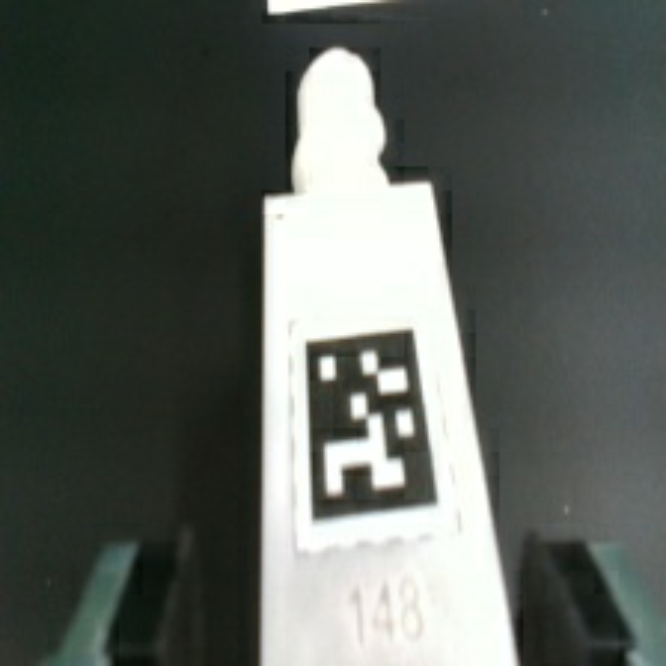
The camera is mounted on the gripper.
How far from the camera would you say the spot at 465,52 is? Answer in a sentence.
Answer:
Measured from the camera, the spot at 465,52 is 173 mm away.
From this vantage point, how far off is the spot at 69,307? Answer in a sentence.
Answer:
The range from the camera to the spot at 69,307 is 130 mm.
Which one is more distant from the lens: the spot at 31,590 or the spot at 563,108? Answer in a sentence.
Answer:
Of the pair the spot at 31,590 and the spot at 563,108, the one farther out is the spot at 563,108.
The spot at 159,96 is how far from the spot at 289,337? Answer in a sentence.
Answer:
The straight-line distance between the spot at 289,337 and the spot at 159,96 is 107 mm.
